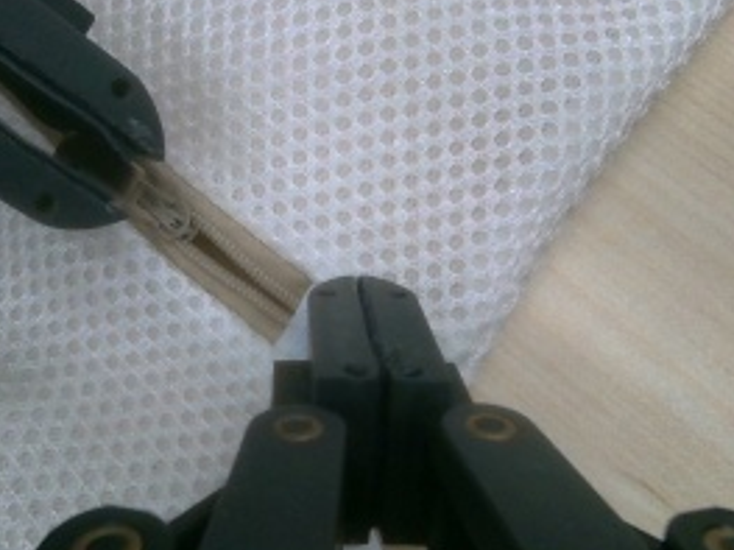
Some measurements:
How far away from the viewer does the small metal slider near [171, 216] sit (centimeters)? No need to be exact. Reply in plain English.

The small metal slider near [171, 216] has a depth from the camera of 11 cm.

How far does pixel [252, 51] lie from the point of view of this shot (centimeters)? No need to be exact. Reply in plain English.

Pixel [252, 51] is at a depth of 12 cm.

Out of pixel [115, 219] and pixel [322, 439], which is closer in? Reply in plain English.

In the depth comparison of pixel [115, 219] and pixel [322, 439], the closer one is pixel [322, 439].

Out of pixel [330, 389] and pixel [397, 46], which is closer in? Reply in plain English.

In the comparison between pixel [330, 389] and pixel [397, 46], the closer to the camera is pixel [330, 389].

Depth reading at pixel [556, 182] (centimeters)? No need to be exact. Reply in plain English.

From the viewpoint of this photo, pixel [556, 182] is 11 cm away.

